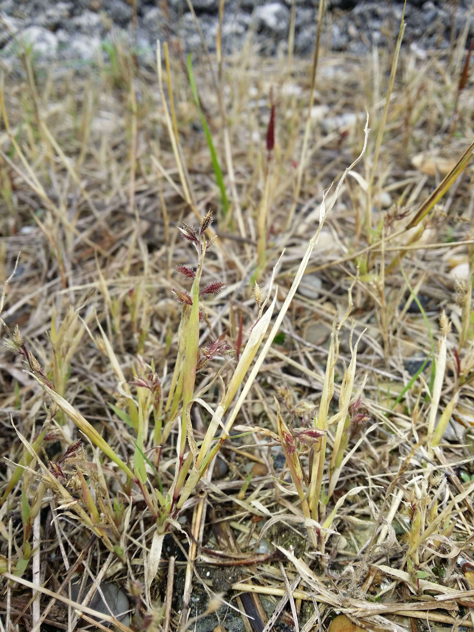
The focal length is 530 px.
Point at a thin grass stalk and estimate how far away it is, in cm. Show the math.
Position in the image: (191, 357)
Opposite edges: (179, 465), (204, 241)
Size in the image = √((204 - 179)² + (465 - 241)²) = 225 px
Real size ≈ 7.7 cm
Depth = focal length · real size / size in the image = 530 · 7.7 / 225 = 18.1 cm
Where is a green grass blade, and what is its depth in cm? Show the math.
Position in the image: (208, 139)
Opposite edges: (189, 54), (225, 215)
Size in the image = √((225 - 189)² + (215 - 54)²) = 165 px
Real size ≈ 9.0 cm
Depth = focal length · real size / size in the image = 530 · 9.0 / 165 = 28.9 cm
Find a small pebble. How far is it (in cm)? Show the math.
Position in the image: (110, 601)
Opposite edges: (71, 585), (129, 614)
Size in the image = √((129 - 71)² + (614 - 585)²) = 65 px
Real size ≈ 2.3 cm
Depth = focal length · real size / size in the image = 530 · 2.3 / 65 = 18.8 cm
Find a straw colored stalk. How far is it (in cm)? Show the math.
Position in the image: (438, 380)
Opposite edges: (429, 450), (444, 313)
Size in the image = √((444 - 429)² + (450 - 313)²) = 138 px
Real size ≈ 5.6 cm
Depth = focal length · real size / size in the image = 530 · 5.6 / 138 = 21.5 cm
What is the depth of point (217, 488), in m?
0.203
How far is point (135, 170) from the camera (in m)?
0.369
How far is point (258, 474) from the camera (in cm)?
21.3
